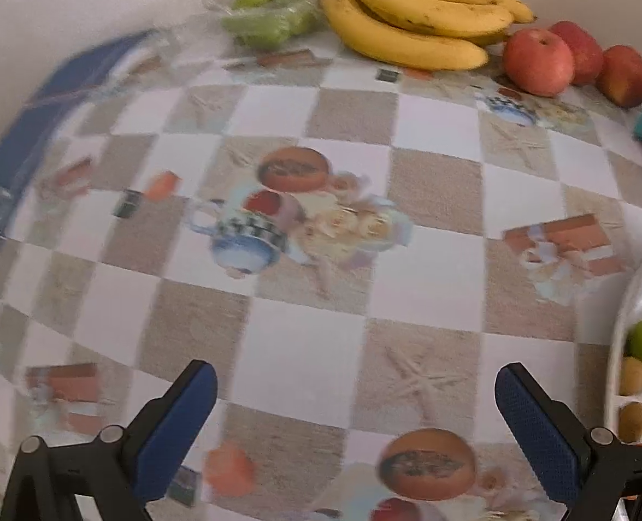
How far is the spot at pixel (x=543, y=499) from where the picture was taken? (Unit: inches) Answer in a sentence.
The camera is separated from the spot at pixel (x=543, y=499) by 4.8 inches.
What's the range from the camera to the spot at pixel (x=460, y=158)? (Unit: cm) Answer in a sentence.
The spot at pixel (x=460, y=158) sits 21.8 centimetres from the camera.
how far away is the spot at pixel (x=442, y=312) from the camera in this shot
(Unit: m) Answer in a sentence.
In this image, the depth of the spot at pixel (x=442, y=312) is roughly 0.177 metres.
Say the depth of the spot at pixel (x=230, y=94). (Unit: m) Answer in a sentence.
Along the camera's viewing axis, the spot at pixel (x=230, y=94) is 0.270 metres out.
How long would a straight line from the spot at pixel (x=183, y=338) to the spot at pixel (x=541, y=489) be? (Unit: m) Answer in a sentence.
A straight line from the spot at pixel (x=183, y=338) to the spot at pixel (x=541, y=489) would be 0.227 metres long.
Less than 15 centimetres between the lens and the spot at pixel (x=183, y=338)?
no
